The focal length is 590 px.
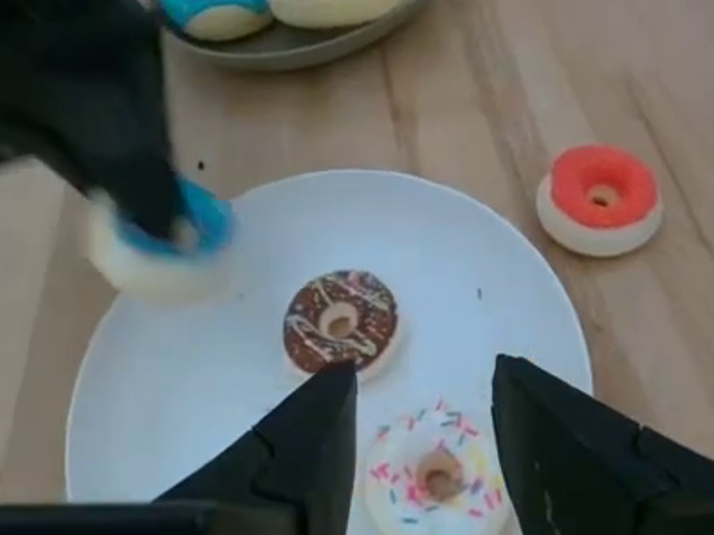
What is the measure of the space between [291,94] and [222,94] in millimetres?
43

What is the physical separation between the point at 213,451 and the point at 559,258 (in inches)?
6.36

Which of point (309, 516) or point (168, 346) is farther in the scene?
point (168, 346)

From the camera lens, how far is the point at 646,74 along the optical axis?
294mm

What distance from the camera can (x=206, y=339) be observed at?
25.3cm

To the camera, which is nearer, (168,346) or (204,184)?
(168,346)

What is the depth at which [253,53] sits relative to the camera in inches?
13.90

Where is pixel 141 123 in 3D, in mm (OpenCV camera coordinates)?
(-71, -47, 192)

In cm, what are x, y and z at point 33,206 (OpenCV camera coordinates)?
(-17.9, -3.4, 32.4)

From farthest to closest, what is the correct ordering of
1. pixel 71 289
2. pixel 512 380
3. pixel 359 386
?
pixel 71 289, pixel 359 386, pixel 512 380

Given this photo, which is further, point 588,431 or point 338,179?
point 338,179

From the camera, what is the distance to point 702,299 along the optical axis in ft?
0.739

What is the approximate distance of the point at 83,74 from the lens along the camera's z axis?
0.181 metres

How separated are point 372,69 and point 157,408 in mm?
215

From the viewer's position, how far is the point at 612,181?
0.243 metres

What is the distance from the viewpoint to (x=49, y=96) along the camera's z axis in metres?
0.179

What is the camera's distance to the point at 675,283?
0.230m

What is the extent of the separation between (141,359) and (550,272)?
0.172 m

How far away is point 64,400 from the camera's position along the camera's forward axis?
0.254 m

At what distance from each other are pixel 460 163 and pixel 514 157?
2.6 cm

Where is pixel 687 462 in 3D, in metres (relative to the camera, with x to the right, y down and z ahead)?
(0.037, 0.022, 0.064)

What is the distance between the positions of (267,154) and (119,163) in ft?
0.422

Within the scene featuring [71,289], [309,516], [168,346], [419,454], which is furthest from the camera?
[71,289]
